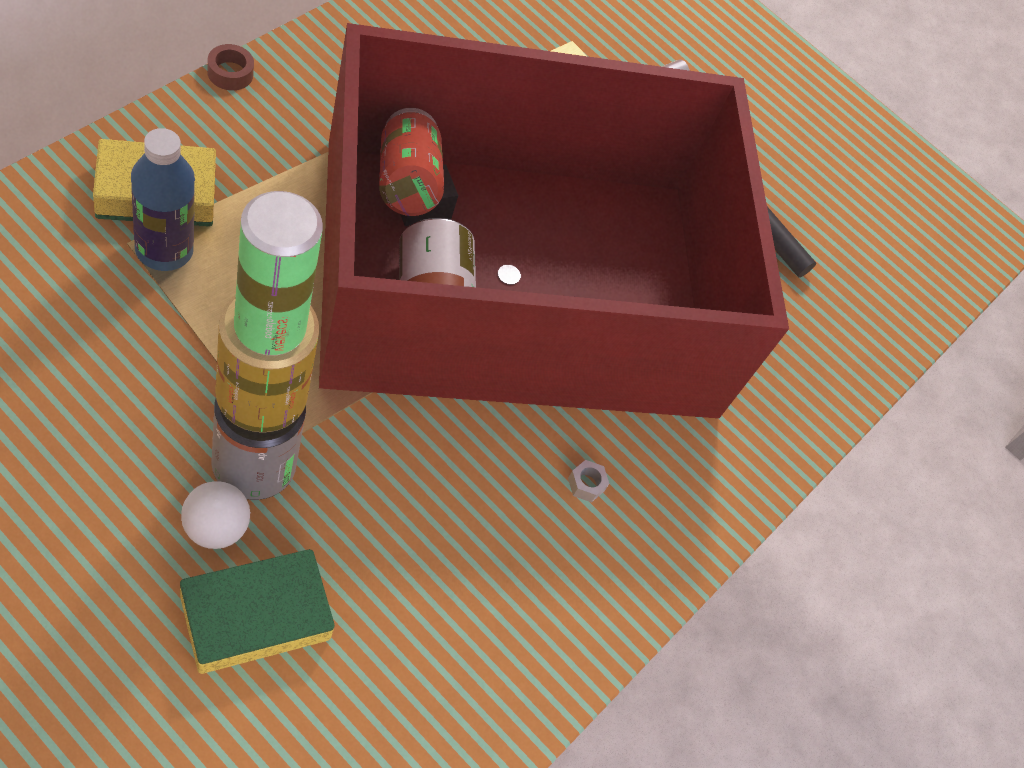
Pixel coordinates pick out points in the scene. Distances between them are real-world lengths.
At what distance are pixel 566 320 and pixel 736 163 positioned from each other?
27.8cm

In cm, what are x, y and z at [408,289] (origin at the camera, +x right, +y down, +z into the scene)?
(-8.6, -7.9, 103.2)

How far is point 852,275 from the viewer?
1387 millimetres

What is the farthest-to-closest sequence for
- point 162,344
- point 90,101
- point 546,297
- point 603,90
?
point 90,101
point 603,90
point 162,344
point 546,297

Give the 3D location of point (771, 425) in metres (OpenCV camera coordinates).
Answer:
(0.264, 0.042, 1.260)

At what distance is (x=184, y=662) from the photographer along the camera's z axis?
1009mm

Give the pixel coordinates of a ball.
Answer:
(215, 515)

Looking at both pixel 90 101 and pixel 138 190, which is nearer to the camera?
pixel 138 190

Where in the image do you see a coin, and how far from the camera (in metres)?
(509, 274), 1.270 metres

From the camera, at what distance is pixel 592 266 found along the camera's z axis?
1.30 m

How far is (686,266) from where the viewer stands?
1332 mm

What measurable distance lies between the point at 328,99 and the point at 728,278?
47.5cm

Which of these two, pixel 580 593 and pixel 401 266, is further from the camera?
pixel 401 266

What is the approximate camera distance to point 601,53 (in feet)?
4.83

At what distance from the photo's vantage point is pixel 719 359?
3.757ft

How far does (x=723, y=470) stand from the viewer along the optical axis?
4.002 ft

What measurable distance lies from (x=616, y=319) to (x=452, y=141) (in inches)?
13.13

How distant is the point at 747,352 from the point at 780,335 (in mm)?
37

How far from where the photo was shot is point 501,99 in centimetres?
124.7
